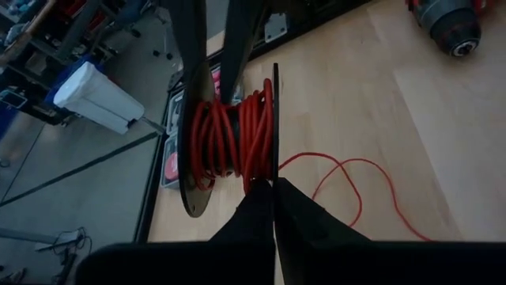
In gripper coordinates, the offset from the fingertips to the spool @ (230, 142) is 0.021m left, 0.018m up and 0.010m forward.
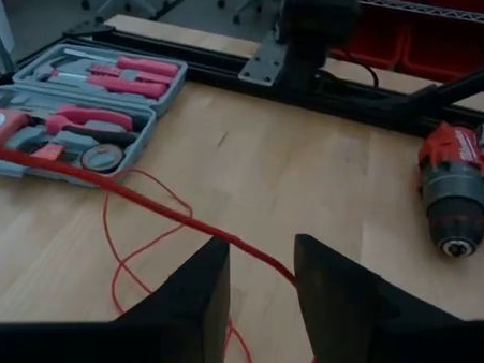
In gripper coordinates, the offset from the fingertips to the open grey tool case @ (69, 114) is 0.196m left, 0.003m up and 0.304m forward.
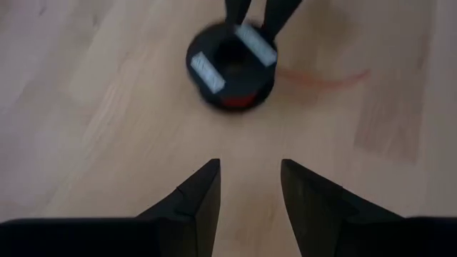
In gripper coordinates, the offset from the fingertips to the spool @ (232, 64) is 0.009m left, 0.043m up and 0.080m forward.
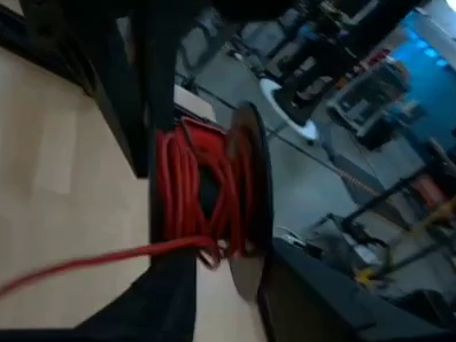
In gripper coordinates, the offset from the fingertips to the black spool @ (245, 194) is 0.004m right, 0.015m up and 0.009m forward.
